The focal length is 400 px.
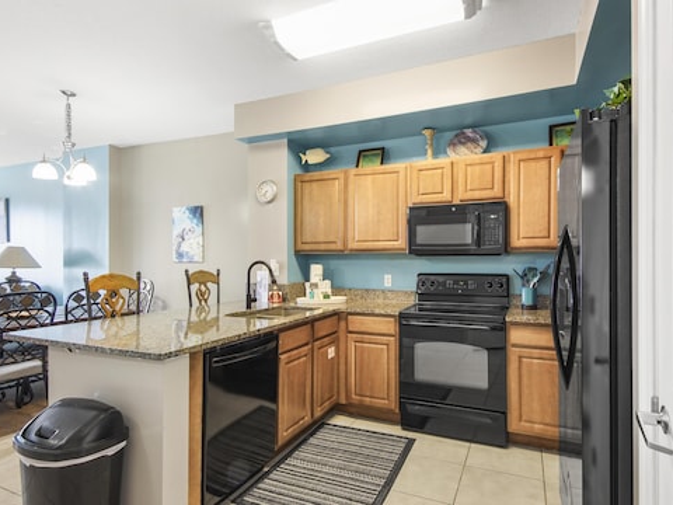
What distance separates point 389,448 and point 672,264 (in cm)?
223

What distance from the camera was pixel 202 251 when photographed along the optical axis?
16.3ft

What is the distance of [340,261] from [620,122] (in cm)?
292

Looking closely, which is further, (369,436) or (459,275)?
(459,275)

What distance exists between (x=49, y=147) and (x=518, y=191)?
19.4ft

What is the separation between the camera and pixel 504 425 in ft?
8.75

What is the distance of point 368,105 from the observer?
3.23m

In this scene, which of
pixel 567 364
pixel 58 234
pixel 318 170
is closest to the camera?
pixel 567 364

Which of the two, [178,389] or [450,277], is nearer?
[178,389]

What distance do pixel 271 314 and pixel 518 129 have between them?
2492 millimetres

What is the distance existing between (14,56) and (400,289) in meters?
3.50

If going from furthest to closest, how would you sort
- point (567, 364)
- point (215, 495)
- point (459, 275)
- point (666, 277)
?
1. point (459, 275)
2. point (215, 495)
3. point (567, 364)
4. point (666, 277)

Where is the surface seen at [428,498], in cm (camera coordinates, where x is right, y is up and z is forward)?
(49, -130, 213)

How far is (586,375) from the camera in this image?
1.24m

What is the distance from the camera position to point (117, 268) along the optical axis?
216 inches

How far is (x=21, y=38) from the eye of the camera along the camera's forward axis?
276 centimetres

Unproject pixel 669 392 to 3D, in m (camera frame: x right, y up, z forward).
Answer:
(0.78, -0.33, 0.92)

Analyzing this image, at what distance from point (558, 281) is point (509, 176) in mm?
1507

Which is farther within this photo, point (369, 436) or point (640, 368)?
point (369, 436)

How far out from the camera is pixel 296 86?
3459 millimetres

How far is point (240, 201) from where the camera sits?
474cm

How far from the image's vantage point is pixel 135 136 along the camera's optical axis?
16.5ft

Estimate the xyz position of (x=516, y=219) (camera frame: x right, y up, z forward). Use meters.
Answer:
(1.35, 0.25, 2.98)
